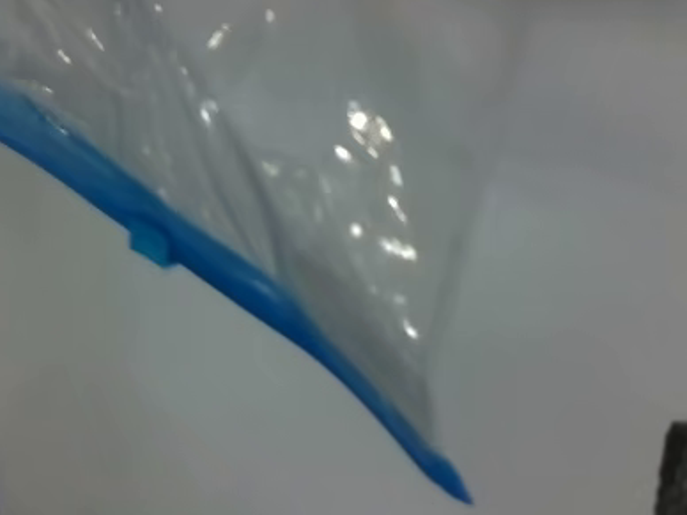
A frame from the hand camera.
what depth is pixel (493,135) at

Measured from the camera, pixel (493,135) is 7.4 inches away.

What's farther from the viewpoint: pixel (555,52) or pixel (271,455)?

Given pixel (555,52) and pixel (271,455), the farther one from the lens is pixel (271,455).

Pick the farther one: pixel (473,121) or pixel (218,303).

Of pixel (473,121) and pixel (218,303), the one sitting further away is pixel (218,303).

